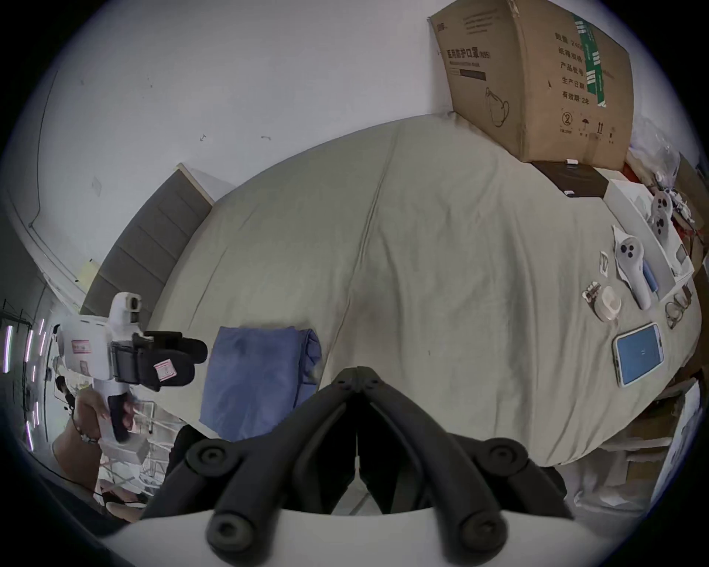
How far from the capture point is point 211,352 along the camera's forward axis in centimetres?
36.9

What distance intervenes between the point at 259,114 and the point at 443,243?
41.97 inches

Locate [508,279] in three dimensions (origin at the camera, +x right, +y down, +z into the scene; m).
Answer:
(0.218, -0.006, 0.245)

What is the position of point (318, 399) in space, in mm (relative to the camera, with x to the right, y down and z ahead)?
(-14, 46, 75)

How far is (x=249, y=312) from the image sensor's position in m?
0.394

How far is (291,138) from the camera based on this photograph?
0.870 metres

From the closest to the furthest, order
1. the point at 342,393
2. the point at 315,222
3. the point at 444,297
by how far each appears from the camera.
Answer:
1. the point at 342,393
2. the point at 444,297
3. the point at 315,222

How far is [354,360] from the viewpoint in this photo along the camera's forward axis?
26.9 centimetres

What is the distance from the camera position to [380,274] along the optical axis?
0.329m

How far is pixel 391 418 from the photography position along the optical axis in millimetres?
62

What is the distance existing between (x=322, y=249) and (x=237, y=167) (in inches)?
40.66

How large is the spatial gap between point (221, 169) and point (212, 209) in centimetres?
25.1

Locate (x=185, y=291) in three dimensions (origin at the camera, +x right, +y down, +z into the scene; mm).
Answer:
(-609, 27, 595)

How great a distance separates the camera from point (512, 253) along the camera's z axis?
0.262 m

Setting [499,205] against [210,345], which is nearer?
[499,205]

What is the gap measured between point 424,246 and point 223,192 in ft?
4.439

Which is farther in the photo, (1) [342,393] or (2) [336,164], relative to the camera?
(2) [336,164]

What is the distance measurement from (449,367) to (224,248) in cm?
71.2

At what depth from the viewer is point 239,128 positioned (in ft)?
2.567

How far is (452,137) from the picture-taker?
0.524 meters

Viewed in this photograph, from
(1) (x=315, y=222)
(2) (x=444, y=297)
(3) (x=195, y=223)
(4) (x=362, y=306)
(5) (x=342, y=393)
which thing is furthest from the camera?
(3) (x=195, y=223)

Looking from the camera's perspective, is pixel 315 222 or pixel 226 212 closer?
pixel 315 222

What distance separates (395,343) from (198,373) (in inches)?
17.11
